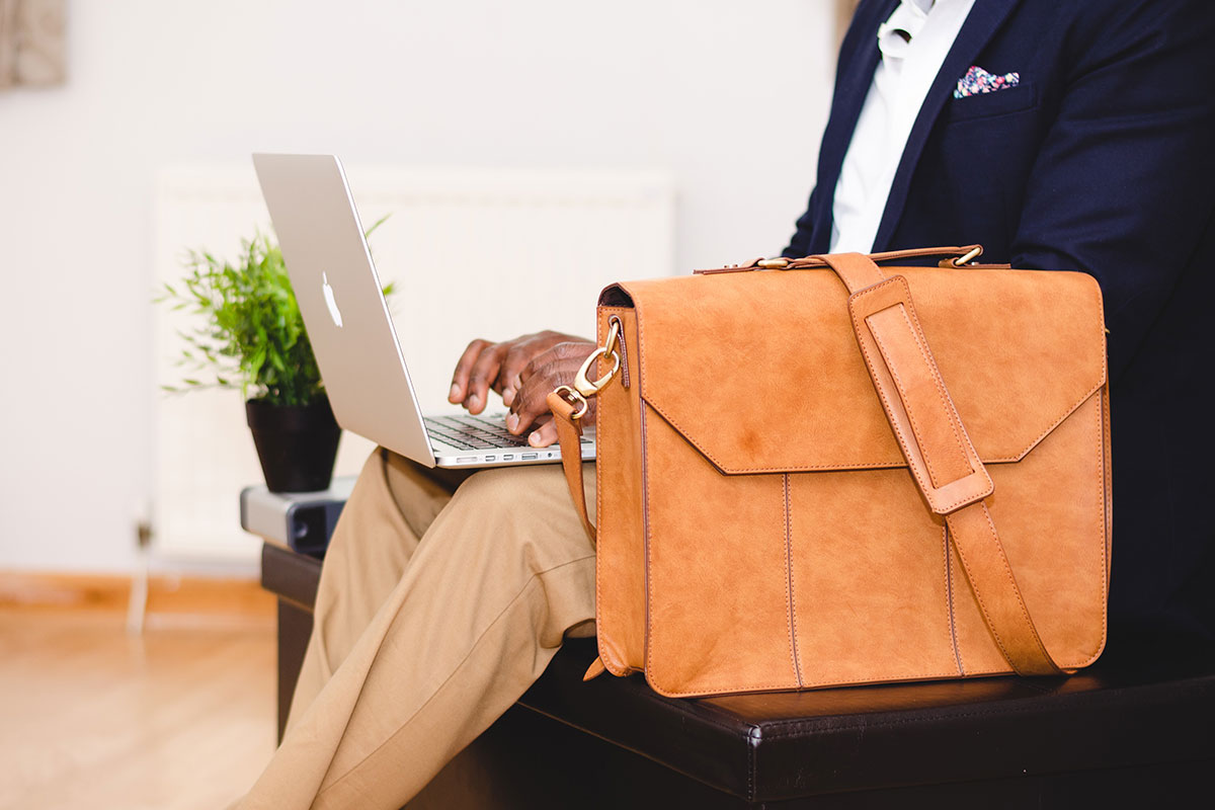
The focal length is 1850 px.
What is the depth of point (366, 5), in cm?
280.0
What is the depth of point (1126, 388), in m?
1.483
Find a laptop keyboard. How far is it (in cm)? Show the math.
Position in the image: (474, 432)
Edges: (426, 426), (588, 443)
Apparent size = √((588 − 426)² + (443 − 426)²) = 163 px
Physical size ≈ 14.3 cm
Distance from the camera = focal length × physical size ÷ apparent size = 1850 × 14.3 ÷ 163 = 162.3 cm
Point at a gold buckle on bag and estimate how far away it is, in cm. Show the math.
Position in the image: (584, 375)
Edges: (570, 416), (619, 322)
Apparent size = √((619 − 570)² + (416 − 322)²) = 106 px
Physical size ≈ 7.6 cm
Distance from the camera = focal length × physical size ÷ apparent size = 1850 × 7.6 ÷ 106 = 132.6 cm
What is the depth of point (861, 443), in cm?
131.3
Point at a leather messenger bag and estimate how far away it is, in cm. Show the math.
Position in the image: (845, 474)
Edges: (573, 488), (1108, 459)
Apparent size = √((1108 − 573)² + (488 − 459)²) = 536 px
Physical size ≈ 38.2 cm
Distance from the camera = focal length × physical size ÷ apparent size = 1850 × 38.2 ÷ 536 = 131.8 cm
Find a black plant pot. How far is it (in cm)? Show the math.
Position in the image: (294, 443)
Edges: (262, 400), (326, 488)
Apparent size = √((326 − 262)² + (488 − 400)²) = 109 px
Physical size ≈ 12.1 cm
Distance from the camera = focal length × physical size ÷ apparent size = 1850 × 12.1 ÷ 109 = 205.4 cm
